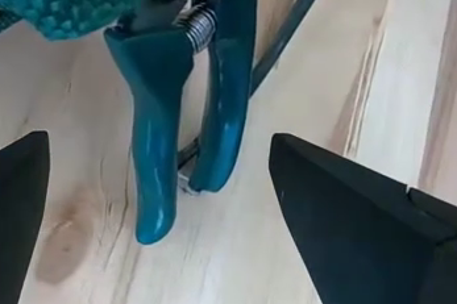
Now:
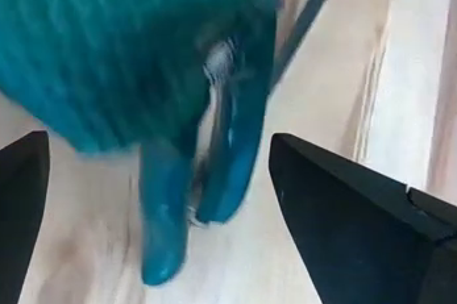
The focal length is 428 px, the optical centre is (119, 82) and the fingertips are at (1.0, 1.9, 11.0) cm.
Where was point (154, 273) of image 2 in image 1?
[147, 232]
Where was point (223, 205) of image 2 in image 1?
[215, 176]
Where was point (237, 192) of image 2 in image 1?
[228, 162]
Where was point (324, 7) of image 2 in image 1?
out of view
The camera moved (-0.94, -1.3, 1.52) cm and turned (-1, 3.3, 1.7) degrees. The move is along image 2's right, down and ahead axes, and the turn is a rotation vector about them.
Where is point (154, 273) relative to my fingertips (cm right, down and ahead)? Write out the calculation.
Match in image 1: (147, 232)
Lens distortion: small
With the camera's turn undone = (147, 232) rotated by (1, -3.3, -1.7) degrees = (127, 223)
Disparity in y = 223 - 273 = -50 px
Pixels from centre = 223 - 82 = 141 px
Depth = (focal length × move down - pixels from centre × move ahead) / disparity = (428 × (-1.3) - 141 × 1.52) / (-50) = (-556.4 - 214.32) / (-50) = -770.72 / (-50) = 15.4 cm
Right of the camera = (x - centre x) × depth / focal length = (154 - 119) × 15.4 / 428 = 1.3 cm
Down from the camera = (y - centre y) × depth / focal length = (273 - 82) × 15.4 / 428 = 6.9 cm
From the fingertips = (right, down, depth) - fingertips = (1.3, 6.9, 15.4) - (1.0, 1.9, 11.0) = (0.3, 5.0, 4.4) cm
Would closing now pinch that exact spot? no
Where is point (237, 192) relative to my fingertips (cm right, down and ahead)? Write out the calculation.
Match in image 1: (228, 162)
Lens distortion: small
With the camera's turn undone = (228, 162) rotated by (1, -3.3, -1.7) degrees = (204, 150)
Disparity in y = 150 - 192 = -42 px
Pixels from centre = 150 - 82 = 68 px
Depth = (focal length × move down - pixels from centre × move ahead) / disparity = (428 × (-1.3) - 68 × 1.52) / (-42) = (-556.4 - 103.36) / (-42) = -659.76 / (-42) = 15.7 cm
Right of the camera = (x - centre x) × depth / focal length = (237 - 119) × 15.7 / 428 = 4.3 cm
Down from the camera = (y - centre y) × depth / focal length = (192 - 82) × 15.7 / 428 = 4.0 cm
From the fingertips = (right, down, depth) - fingertips = (4.3, 4.0, 15.7) - (1.0, 1.9, 11.0) = (3.3, 2.1, 4.7) cm
Would closing now pinch that exact spot? no
